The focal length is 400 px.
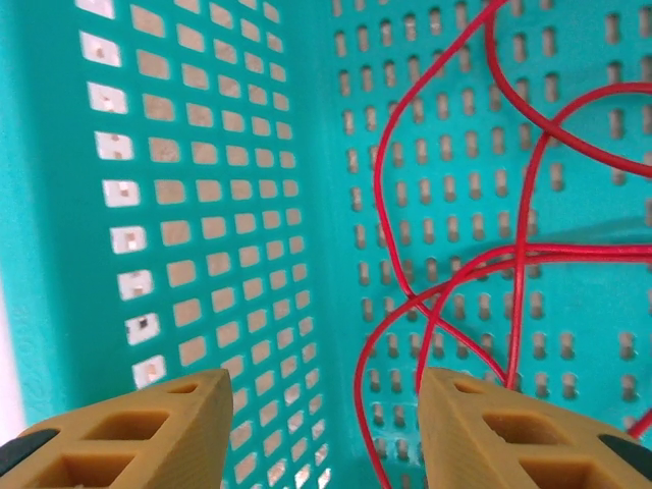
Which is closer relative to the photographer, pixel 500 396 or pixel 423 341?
pixel 500 396

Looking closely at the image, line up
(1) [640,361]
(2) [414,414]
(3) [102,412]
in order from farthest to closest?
(2) [414,414]
(1) [640,361]
(3) [102,412]

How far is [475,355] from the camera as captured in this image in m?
0.154

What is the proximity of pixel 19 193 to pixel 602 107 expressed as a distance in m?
0.164

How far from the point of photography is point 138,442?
0.062m

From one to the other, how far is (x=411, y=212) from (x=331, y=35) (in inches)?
2.95

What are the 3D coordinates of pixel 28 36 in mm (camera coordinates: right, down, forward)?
(-55, -38, 74)

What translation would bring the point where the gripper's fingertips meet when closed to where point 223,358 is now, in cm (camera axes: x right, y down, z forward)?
(-2.8, -0.2, 1.6)

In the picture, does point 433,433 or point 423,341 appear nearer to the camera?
point 433,433

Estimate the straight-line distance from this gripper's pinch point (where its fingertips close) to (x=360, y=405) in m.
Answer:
0.081

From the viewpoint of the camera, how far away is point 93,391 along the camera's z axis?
3.09 inches

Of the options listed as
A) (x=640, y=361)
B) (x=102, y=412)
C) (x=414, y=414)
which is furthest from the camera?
(x=414, y=414)

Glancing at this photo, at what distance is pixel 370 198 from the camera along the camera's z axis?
0.519 feet

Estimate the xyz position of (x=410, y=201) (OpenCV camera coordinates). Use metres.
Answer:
(0.033, -0.016, 0.154)

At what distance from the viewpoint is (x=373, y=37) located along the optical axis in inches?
5.94

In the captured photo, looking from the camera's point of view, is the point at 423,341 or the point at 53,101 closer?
the point at 53,101

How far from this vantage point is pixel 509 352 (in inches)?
5.81

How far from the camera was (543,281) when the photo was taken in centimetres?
14.4

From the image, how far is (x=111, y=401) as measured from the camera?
74 mm

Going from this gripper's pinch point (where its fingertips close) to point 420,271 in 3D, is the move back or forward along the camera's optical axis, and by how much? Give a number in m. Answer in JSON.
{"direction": "forward", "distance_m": 0.062}

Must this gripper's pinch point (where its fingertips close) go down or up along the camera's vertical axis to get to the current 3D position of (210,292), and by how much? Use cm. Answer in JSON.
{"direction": "up", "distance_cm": 2.0}

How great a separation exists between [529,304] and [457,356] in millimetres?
33

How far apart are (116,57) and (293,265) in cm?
8.0

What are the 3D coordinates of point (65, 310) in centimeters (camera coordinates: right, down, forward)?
(-4.9, 1.3, 7.5)

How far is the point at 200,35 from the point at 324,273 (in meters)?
0.093

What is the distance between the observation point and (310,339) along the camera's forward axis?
0.150 m
